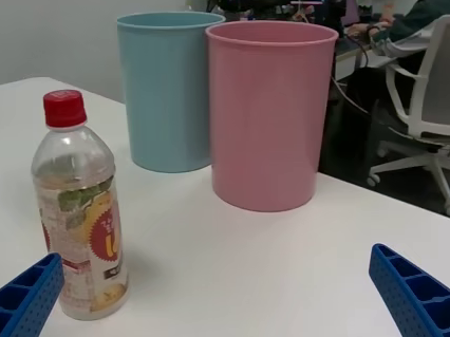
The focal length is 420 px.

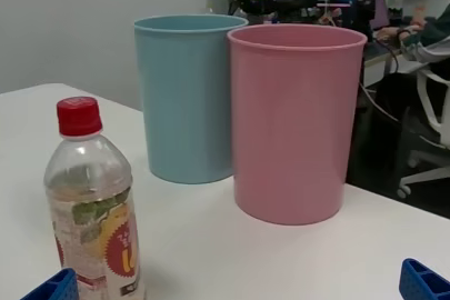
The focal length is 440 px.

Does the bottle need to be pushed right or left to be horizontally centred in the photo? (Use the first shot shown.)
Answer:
right
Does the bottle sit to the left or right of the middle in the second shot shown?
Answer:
left
